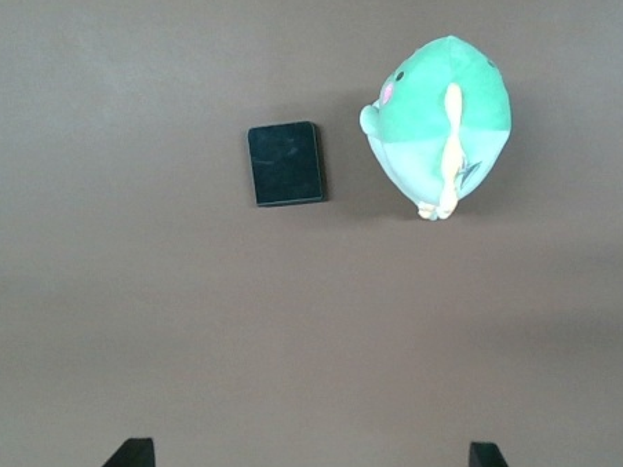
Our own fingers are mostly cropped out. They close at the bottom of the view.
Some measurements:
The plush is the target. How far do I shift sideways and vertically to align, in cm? Right: 7.4cm and up: 13.0cm.
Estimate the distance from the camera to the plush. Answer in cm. 38.7cm.
